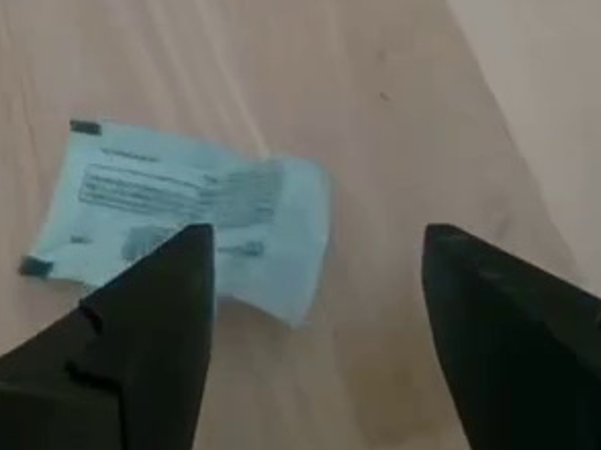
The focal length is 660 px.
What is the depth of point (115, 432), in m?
0.056
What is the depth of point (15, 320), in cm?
13.0
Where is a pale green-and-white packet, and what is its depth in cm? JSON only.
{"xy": [148, 181], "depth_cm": 13.5}
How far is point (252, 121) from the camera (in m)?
0.139
